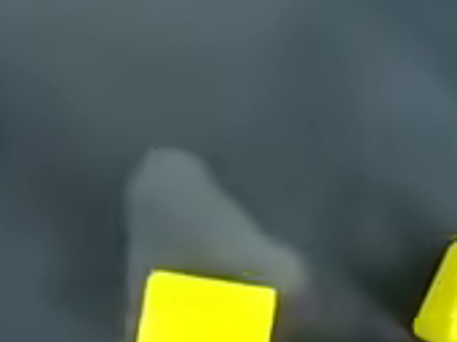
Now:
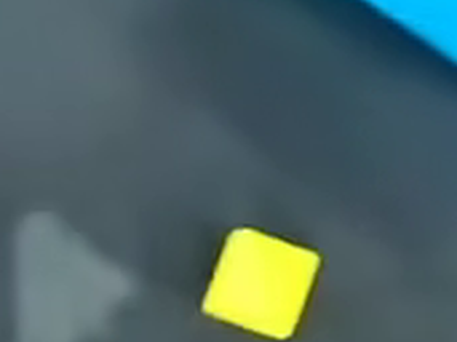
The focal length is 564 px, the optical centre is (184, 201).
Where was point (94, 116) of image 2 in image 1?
[259, 32]
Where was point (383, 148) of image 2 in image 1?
out of view
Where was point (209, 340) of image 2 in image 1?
out of view
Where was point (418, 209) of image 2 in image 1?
out of view
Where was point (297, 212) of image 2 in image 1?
out of view
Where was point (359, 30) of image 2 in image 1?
out of view
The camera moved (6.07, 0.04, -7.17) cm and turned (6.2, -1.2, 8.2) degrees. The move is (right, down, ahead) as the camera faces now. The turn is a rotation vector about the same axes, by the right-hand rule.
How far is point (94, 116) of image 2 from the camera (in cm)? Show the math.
In image 1: (259, 32)
Lens distortion: too large to triangulate
Estimated depth ≈ 24.8 cm
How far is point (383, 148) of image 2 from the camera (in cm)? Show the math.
In image 1: out of view, so can't triangulate
Estimated depth ≈ 22.5 cm
